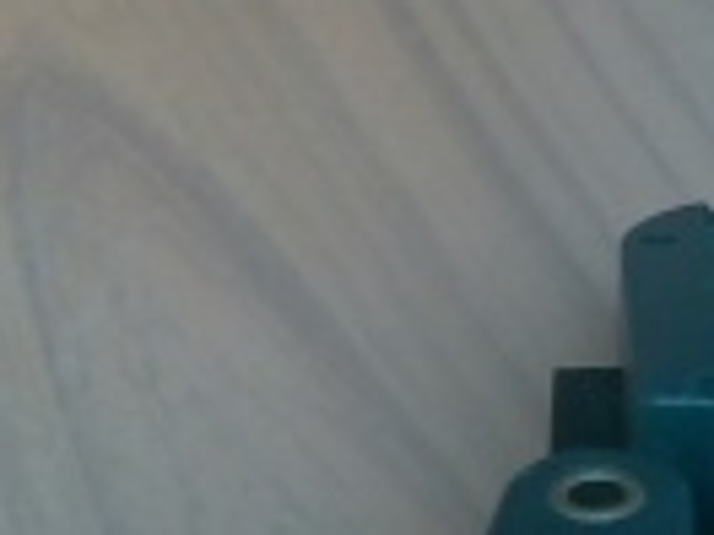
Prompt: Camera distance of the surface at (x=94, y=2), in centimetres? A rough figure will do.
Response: 13

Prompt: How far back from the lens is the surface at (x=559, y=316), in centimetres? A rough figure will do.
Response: 11

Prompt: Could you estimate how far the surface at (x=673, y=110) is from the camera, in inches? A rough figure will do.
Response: 5

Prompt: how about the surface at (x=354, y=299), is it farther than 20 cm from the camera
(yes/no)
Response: No.

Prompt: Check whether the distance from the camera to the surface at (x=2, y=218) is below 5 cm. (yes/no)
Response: No.

